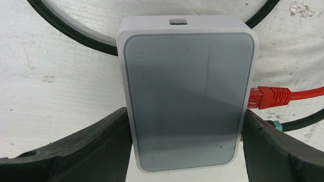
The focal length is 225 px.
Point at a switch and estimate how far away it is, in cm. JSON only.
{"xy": [186, 97], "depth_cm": 12.3}
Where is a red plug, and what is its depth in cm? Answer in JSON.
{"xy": [268, 96], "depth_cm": 14.5}
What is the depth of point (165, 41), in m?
0.105
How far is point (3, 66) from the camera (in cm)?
15.7
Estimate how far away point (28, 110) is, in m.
0.177
